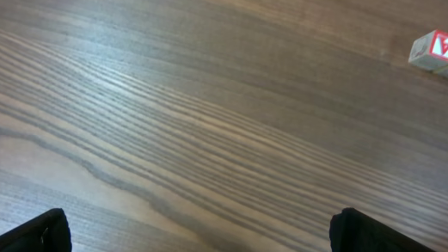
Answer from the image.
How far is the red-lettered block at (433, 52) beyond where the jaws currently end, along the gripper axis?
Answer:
around 9.1 inches
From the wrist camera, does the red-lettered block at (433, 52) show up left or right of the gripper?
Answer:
right
